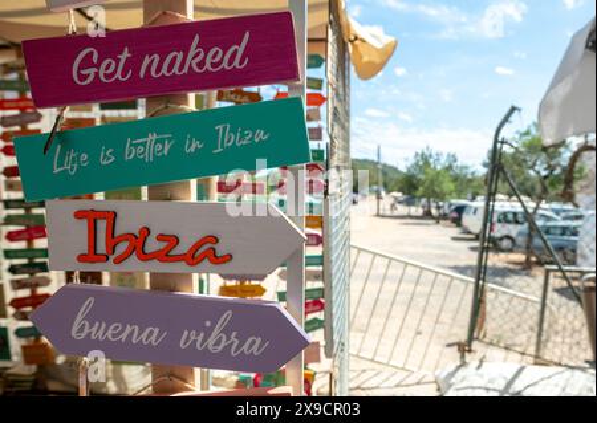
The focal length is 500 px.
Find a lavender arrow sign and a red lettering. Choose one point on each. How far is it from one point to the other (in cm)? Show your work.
Lavender arrow sign: pixel (171, 329), depth ≈ 57.7 cm
Red lettering: pixel (141, 244), depth ≈ 57.2 cm
Offset in the image plane ≈ 10.4 cm
Depth offset = 57.7 − 57.2 = 0.5 cm
Straight-line distance = √(offset in the image plane² + depth offset²) = √(10.4² + 0.5²) = 10.4 cm
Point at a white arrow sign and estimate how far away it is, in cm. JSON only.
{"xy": [166, 238], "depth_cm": 57.0}
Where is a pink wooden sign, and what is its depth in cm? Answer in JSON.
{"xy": [163, 60], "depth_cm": 56.9}
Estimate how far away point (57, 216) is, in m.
0.584
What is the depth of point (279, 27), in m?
0.559
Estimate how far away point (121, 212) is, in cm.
57.6
